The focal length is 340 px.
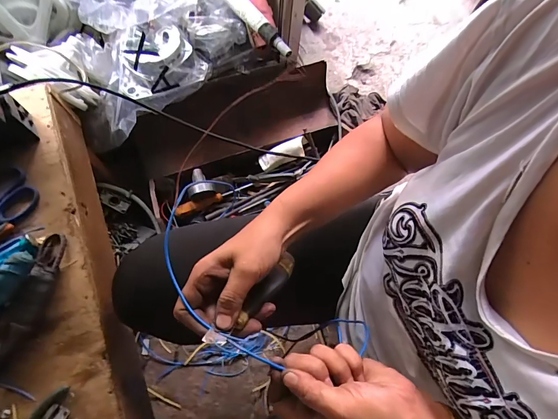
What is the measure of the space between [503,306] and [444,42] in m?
1.142

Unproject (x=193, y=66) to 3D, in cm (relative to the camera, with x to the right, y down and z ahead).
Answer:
(-16.7, -27.8, 65.9)

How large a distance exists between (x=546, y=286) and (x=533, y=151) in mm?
83

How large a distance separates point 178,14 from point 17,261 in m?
0.489

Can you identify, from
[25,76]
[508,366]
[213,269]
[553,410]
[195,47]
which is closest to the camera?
[553,410]

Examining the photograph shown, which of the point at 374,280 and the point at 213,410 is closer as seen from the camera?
the point at 374,280

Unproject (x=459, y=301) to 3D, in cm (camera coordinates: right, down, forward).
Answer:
(13.3, 6.8, 24.9)

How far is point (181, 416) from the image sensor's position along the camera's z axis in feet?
2.229

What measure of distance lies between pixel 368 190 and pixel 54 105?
50.0 cm

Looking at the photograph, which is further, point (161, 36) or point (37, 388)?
point (161, 36)

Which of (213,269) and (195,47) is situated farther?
(195,47)

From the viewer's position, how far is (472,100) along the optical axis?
0.247 meters

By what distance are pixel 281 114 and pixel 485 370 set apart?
26.07 inches

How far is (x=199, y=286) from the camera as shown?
11.72 inches

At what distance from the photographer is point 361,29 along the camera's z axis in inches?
44.20

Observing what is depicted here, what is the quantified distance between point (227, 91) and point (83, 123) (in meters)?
0.297

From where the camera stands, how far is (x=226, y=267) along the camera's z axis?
11.96 inches

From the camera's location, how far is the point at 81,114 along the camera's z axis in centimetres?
62.2

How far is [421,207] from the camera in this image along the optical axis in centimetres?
27.6

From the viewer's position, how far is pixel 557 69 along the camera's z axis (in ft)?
0.633

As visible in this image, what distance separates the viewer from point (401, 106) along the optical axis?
0.299 m

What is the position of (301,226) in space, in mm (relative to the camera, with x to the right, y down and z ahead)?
(24, 18, 356)

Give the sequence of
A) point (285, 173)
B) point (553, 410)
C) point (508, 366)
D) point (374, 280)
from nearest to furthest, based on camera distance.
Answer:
point (553, 410), point (508, 366), point (374, 280), point (285, 173)
